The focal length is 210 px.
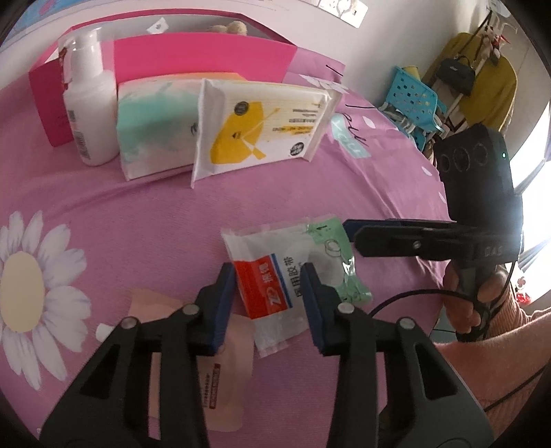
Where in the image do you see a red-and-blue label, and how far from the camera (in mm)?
[272, 292], 118 mm

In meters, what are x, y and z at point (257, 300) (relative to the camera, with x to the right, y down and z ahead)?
(-0.006, 0.046, 0.115)

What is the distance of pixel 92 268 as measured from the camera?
9.7 cm

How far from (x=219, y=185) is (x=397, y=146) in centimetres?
37.1

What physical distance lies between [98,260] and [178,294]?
0.194ft

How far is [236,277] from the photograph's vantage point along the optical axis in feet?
0.381

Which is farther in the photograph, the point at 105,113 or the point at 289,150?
the point at 289,150

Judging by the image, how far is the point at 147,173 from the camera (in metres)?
0.137

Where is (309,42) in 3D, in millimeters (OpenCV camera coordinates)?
(104, -438, 382)

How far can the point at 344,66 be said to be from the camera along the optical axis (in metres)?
0.482

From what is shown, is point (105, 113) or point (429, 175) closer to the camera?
point (105, 113)

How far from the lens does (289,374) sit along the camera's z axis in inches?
4.04

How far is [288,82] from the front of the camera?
1.152ft

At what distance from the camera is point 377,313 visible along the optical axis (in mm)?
144

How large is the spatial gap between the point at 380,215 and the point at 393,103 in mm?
787

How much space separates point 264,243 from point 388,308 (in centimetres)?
12.3

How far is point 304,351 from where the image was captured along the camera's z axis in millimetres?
113

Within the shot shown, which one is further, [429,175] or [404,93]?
[404,93]
